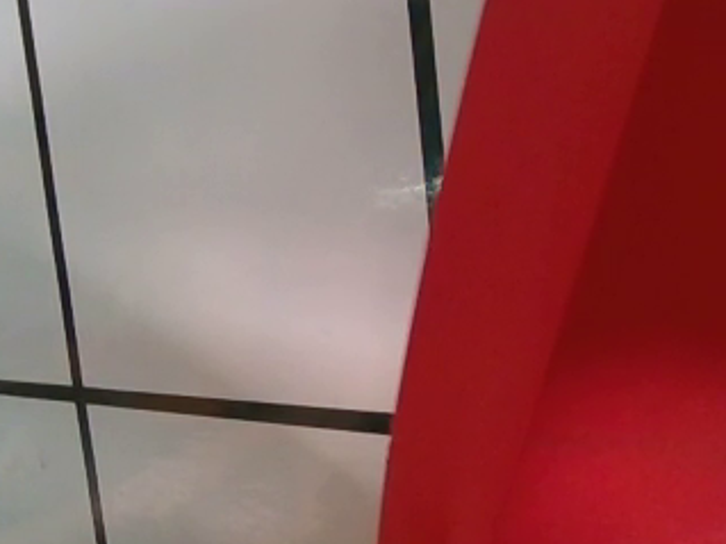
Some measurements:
distance from camera to the point at 294,472	7 inches
the point at 349,235 camera distance	6 inches
straight-line distance the point at 185,397 to the point at 349,235	2 inches
the point at 267,80 depth	6 inches
distance from camera to the point at 185,397	7 inches
farther from lens, the point at 149,397 or the point at 306,367	the point at 149,397
the point at 5,199 z distance from camera	8 inches
